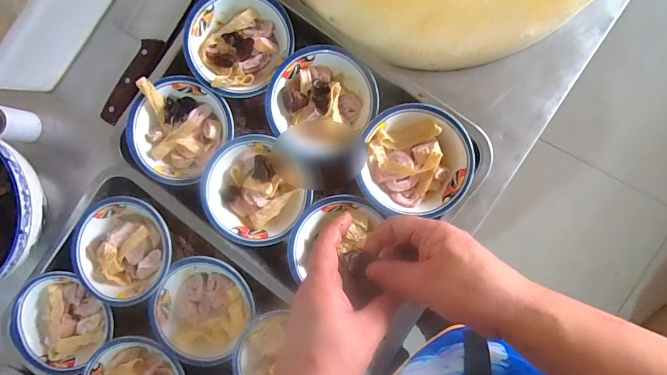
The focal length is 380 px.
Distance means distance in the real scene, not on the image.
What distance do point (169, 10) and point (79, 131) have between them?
21.3 centimetres

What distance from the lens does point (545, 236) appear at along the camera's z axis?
1187 mm

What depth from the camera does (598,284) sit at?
1.159m

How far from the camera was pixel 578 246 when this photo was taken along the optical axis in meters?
1.174

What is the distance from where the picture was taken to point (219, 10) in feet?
1.499

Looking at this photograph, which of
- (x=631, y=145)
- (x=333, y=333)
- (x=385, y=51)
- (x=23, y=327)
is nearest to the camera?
(x=333, y=333)

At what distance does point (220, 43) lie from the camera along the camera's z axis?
0.459 metres

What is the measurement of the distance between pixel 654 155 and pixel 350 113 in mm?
1083

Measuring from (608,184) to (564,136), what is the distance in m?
0.182

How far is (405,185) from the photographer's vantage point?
1.473 feet

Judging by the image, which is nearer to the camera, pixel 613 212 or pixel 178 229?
pixel 178 229

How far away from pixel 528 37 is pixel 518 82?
0.223ft

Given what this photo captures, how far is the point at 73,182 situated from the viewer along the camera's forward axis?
1.755 feet

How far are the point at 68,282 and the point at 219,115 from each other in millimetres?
285

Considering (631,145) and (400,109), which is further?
(631,145)

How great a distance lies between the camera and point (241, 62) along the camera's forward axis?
17.92 inches

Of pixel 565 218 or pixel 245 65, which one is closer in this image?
pixel 245 65

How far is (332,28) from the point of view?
17.10 inches

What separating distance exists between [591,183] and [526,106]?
0.857 meters

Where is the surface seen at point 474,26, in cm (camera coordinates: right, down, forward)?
(14.9, -17.1, 40.8)

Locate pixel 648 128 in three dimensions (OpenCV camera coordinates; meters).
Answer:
(0.873, -0.166, 1.095)

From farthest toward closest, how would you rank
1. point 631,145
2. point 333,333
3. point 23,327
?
point 631,145, point 23,327, point 333,333

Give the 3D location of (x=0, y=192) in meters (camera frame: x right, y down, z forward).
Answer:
(-0.395, 0.006, 0.441)
